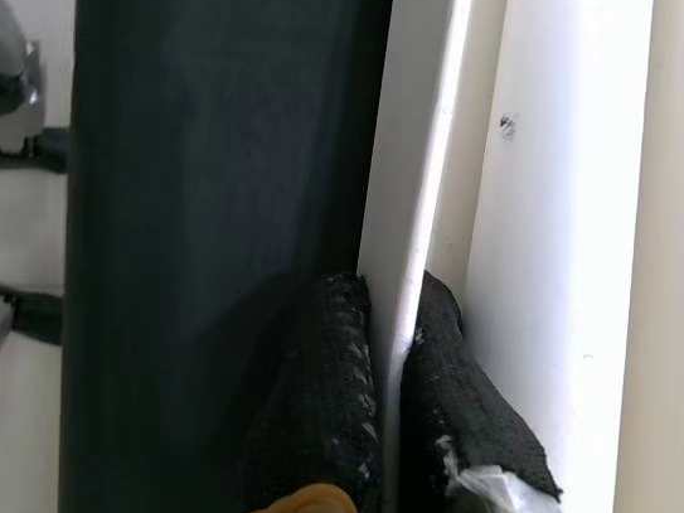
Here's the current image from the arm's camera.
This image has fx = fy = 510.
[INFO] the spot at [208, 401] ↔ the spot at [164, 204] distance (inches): 1.5
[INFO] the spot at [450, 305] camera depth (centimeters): 7.4
